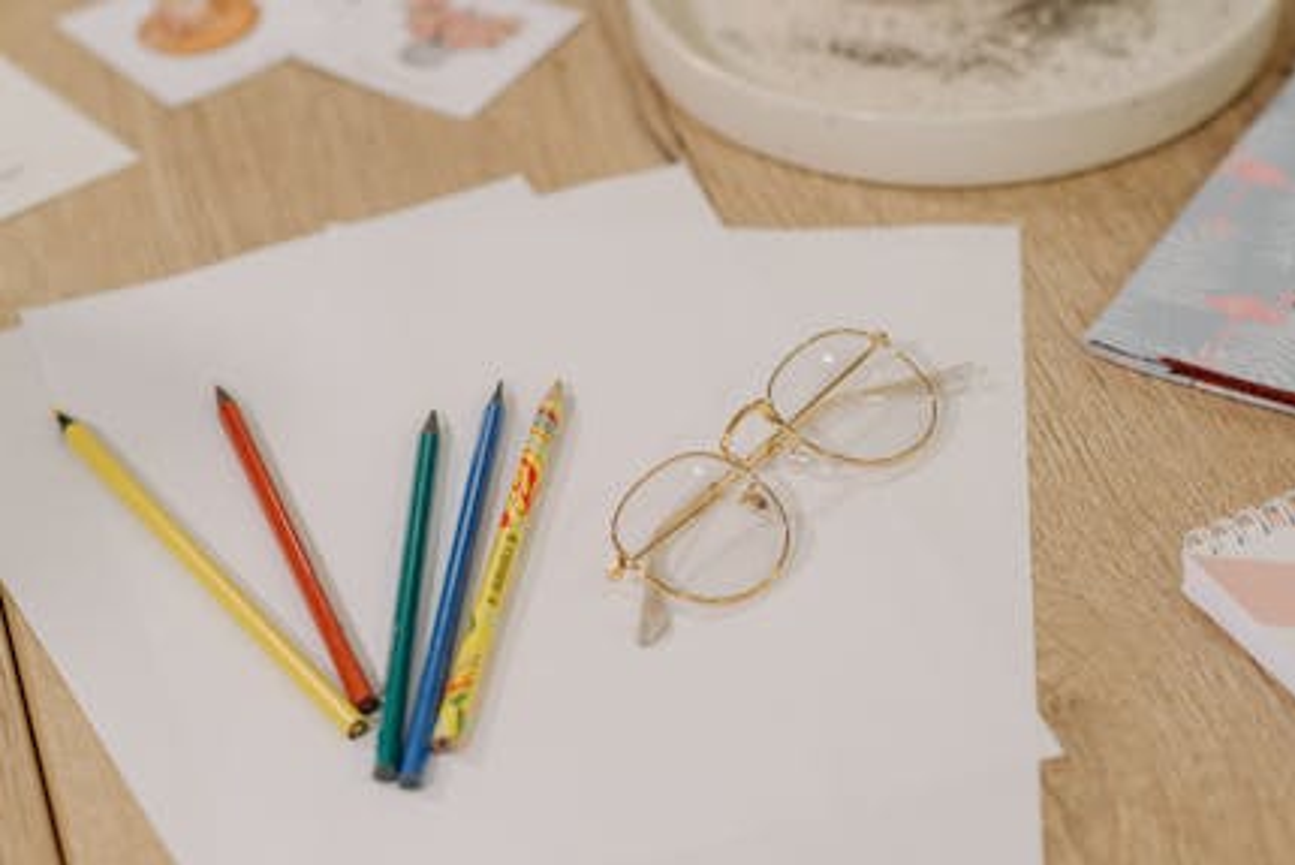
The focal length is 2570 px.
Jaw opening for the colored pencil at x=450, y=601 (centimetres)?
Best guess: 0.7 cm.
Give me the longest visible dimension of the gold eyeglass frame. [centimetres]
13.7 cm or so.
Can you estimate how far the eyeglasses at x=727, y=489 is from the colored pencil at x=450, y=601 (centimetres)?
Close to 11.6 cm.
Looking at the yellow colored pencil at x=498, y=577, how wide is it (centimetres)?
Something like 1.0 cm.
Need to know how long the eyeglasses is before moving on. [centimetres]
Roughly 13.6 cm.
